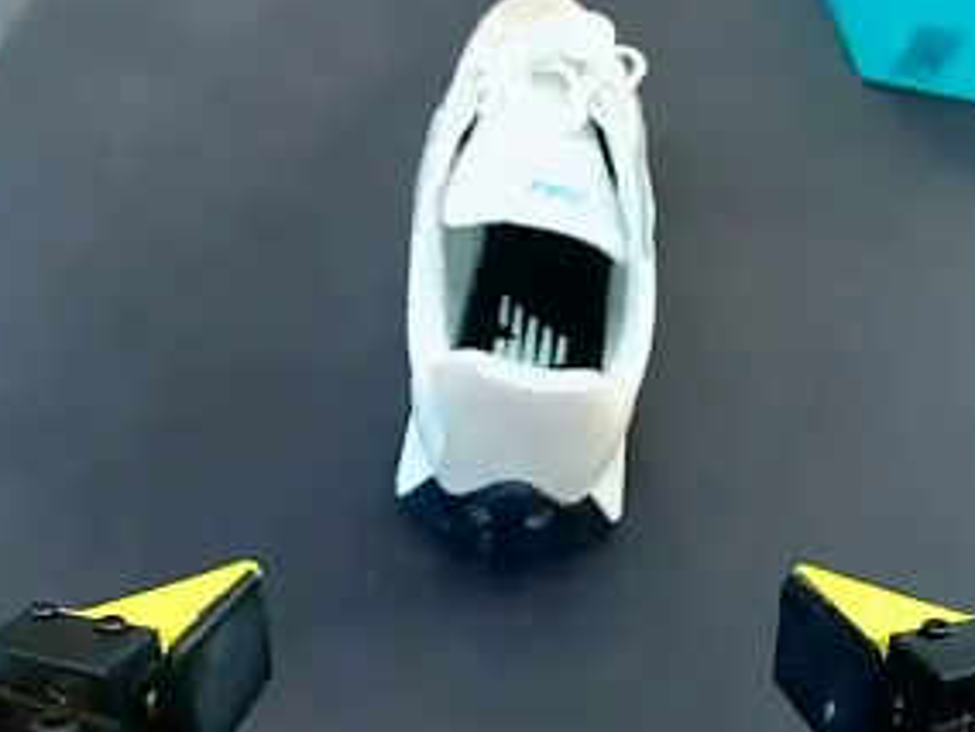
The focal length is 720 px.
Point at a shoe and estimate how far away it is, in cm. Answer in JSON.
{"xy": [533, 183], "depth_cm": 25.8}
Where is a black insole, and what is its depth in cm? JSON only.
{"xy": [533, 269], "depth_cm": 30.9}
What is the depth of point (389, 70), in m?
0.418
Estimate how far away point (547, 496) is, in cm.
22.8
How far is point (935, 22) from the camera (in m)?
0.387
